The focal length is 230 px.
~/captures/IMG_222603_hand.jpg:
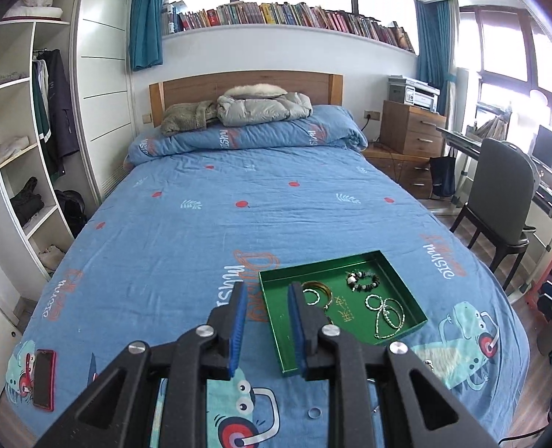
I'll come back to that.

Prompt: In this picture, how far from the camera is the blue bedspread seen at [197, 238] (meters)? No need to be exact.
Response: 0.60 m

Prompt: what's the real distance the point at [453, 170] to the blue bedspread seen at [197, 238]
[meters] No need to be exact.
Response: 1.96 m

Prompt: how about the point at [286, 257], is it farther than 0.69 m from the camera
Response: No

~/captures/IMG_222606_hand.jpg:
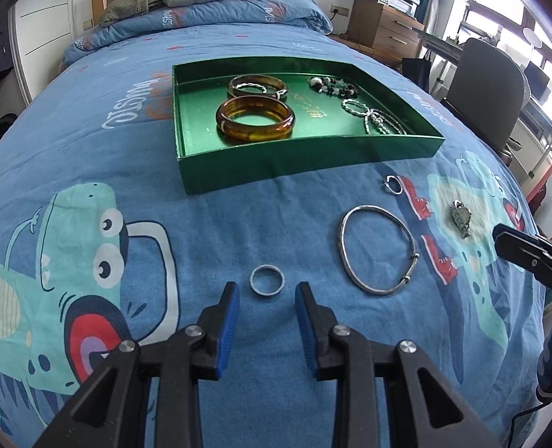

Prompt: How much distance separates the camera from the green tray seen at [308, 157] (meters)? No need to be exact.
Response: 0.17 m

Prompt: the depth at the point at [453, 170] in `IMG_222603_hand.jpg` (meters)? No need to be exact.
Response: 1.42 m

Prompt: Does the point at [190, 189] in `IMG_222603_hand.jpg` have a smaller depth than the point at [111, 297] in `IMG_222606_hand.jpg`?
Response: No

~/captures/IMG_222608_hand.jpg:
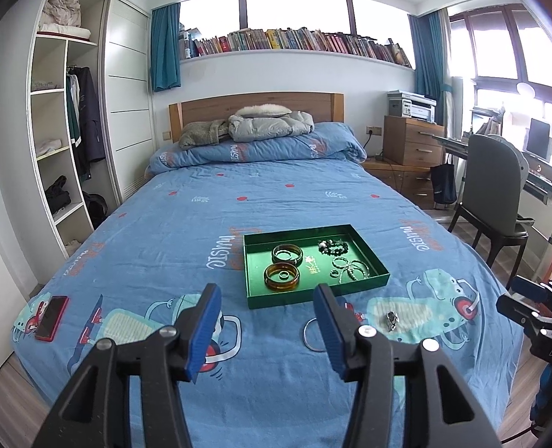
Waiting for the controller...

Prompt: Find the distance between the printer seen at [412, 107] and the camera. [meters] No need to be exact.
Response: 1.57 m

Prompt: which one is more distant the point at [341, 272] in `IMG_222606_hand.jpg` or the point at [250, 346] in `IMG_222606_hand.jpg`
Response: The point at [341, 272] in `IMG_222606_hand.jpg`

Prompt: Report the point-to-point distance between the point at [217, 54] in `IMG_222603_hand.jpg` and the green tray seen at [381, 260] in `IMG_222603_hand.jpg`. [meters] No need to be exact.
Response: 1.83 m

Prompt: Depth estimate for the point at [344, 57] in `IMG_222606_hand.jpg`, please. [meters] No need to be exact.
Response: 0.52 m

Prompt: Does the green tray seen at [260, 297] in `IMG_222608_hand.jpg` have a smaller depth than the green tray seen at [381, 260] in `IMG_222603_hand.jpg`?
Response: Yes

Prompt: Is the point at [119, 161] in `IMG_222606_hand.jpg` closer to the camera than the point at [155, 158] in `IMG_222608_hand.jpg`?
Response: Yes

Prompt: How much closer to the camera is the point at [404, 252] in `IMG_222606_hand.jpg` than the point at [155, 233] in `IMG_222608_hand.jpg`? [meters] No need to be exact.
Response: 0.53 m

